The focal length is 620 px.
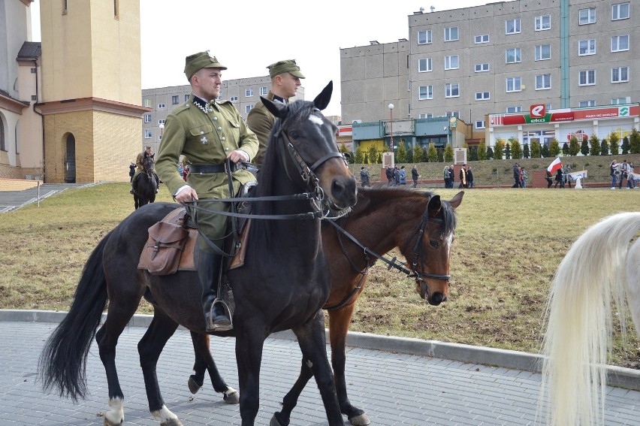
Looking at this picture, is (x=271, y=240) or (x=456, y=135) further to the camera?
(x=456, y=135)

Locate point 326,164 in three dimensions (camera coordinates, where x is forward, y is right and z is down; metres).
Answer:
(3.90, 0.04, -0.31)

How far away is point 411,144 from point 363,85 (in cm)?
1334

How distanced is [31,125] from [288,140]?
1942 inches

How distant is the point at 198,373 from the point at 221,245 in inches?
92.7

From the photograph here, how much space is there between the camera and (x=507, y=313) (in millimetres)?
8961

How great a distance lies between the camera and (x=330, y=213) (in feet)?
18.9

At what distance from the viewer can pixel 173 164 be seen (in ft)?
16.6

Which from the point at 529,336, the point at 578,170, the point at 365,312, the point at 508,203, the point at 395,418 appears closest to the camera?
the point at 395,418

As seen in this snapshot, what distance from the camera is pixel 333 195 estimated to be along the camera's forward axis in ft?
12.3

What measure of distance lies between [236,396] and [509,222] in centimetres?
1286

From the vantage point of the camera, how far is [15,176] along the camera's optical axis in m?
46.6

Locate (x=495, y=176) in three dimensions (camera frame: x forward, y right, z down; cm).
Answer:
(4472, 1270, -267)

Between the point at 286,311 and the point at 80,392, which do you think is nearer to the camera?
the point at 286,311

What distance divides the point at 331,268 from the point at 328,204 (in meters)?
1.94

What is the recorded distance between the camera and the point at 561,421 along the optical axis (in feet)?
12.4

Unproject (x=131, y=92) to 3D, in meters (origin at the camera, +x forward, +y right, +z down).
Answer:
(49.34, -15.10, -9.60)

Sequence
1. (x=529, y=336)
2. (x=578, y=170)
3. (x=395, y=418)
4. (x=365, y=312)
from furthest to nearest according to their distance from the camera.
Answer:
(x=578, y=170)
(x=365, y=312)
(x=529, y=336)
(x=395, y=418)

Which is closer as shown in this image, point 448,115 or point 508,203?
point 508,203

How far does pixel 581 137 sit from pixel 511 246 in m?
47.6

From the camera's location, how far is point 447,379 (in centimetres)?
681

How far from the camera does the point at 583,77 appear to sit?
6306cm

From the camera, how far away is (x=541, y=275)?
11023mm
